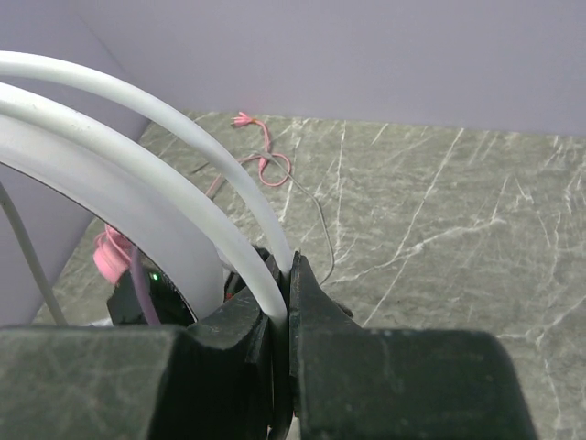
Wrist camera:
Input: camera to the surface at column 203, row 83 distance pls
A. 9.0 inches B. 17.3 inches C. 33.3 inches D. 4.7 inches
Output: C. 33.3 inches
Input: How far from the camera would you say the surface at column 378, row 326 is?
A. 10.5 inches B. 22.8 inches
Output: B. 22.8 inches
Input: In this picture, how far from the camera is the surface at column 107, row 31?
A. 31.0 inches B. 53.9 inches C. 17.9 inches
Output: A. 31.0 inches
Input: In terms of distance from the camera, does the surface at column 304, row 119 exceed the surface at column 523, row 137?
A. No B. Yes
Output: B. Yes
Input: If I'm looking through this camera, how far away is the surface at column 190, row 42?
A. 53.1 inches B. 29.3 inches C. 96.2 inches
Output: B. 29.3 inches
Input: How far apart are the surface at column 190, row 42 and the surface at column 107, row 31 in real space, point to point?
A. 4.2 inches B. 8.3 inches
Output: B. 8.3 inches
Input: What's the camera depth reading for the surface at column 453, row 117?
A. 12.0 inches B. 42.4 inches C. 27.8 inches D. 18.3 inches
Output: C. 27.8 inches
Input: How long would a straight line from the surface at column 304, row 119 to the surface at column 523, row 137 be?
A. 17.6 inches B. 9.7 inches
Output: A. 17.6 inches
